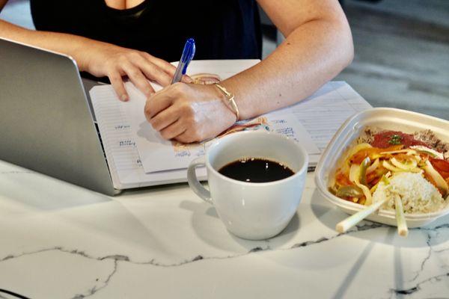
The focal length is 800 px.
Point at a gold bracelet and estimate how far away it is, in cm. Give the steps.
Position in the image: (230, 99)
Endpoints: (217, 83), (239, 118)
Apparent size = sqrt((239 - 217)^2 + (118 - 83)^2) = 41 px
Actual size: about 4.7 cm
Distance = focal length * actual size / apparent size = 800 * 4.7 / 41 = 91.7 cm
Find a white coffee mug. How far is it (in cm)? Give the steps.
Position in the image: (251, 196)
Endpoints: (197, 158), (296, 205)
Apparent size = sqrt((296 - 197)^2 + (205 - 158)^2) = 110 px
Actual size: about 10.1 cm
Distance = focal length * actual size / apparent size = 800 * 10.1 / 110 = 73.5 cm
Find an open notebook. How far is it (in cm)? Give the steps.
Position in the image: (173, 158)
Endpoints: (103, 143), (368, 105)
Apparent size = sqrt((368 - 103)^2 + (143 - 105)^2) = 268 px
Actual size: about 30.0 cm
Distance = focal length * actual size / apparent size = 800 * 30.0 / 268 = 89.6 cm
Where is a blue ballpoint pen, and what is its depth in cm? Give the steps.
Position in the image: (184, 60)
Endpoints: (175, 82), (193, 39)
Apparent size = sqrt((193 - 175)^2 + (82 - 39)^2) = 47 px
Actual size: about 5.4 cm
Distance = focal length * actual size / apparent size = 800 * 5.4 / 47 = 91.9 cm
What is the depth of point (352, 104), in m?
0.95
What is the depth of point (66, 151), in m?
0.79
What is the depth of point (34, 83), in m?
0.75
